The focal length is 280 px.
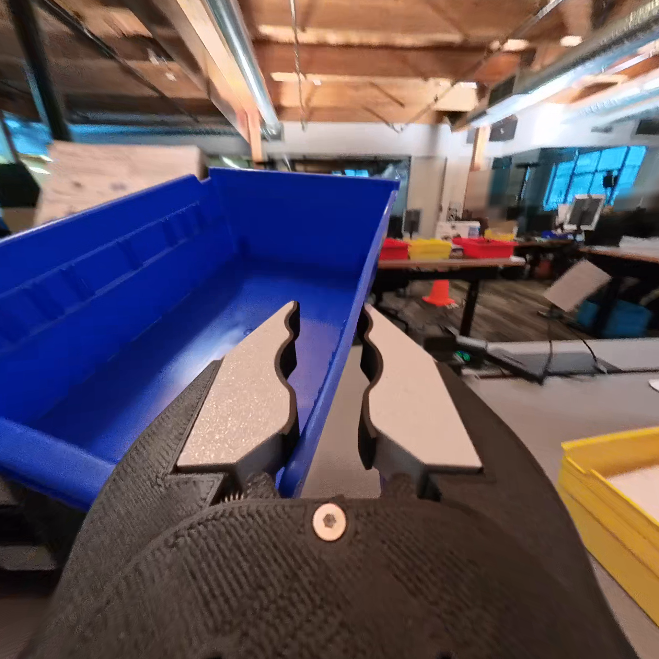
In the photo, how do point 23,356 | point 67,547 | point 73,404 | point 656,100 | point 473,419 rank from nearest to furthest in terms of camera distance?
point 473,419 → point 23,356 → point 73,404 → point 67,547 → point 656,100

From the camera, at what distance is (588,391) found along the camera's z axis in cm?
58.6

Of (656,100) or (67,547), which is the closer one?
(67,547)

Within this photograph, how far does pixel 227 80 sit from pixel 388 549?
18.951ft

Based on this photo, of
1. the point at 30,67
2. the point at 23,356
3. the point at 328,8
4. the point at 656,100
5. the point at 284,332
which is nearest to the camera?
the point at 284,332

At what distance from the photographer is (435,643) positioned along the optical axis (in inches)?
1.48

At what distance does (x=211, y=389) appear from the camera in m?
0.081

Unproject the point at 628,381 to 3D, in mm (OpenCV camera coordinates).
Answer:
(669, 117, 619)

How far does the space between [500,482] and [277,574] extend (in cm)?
4.8

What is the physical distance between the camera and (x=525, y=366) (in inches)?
25.30

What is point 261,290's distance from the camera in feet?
0.980

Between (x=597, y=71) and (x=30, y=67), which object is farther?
(x=597, y=71)

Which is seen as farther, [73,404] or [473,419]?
[73,404]

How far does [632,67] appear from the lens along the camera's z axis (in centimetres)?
447.4

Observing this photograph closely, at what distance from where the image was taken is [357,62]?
434.0 cm

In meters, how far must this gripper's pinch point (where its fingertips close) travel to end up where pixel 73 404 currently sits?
0.193

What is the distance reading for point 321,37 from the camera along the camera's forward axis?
402.6cm

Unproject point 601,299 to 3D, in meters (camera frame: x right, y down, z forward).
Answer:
(2.434, -0.268, 2.471)

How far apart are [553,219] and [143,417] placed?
6.538 metres

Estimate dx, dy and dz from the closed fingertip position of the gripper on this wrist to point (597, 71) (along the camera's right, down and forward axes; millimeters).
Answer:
(3127, -2993, 3071)

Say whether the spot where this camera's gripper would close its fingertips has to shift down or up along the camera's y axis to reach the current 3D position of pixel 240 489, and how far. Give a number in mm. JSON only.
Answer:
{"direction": "down", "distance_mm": 53}

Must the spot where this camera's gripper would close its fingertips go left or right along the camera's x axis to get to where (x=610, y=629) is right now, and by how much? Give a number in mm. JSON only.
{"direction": "right", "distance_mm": 43}

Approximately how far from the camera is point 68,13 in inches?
125.87

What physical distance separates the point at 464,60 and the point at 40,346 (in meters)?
6.416

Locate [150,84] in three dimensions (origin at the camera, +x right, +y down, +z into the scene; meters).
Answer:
(-3.165, -4.336, 4.889)

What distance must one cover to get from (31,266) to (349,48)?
594.7 centimetres

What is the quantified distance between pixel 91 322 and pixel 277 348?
0.192m
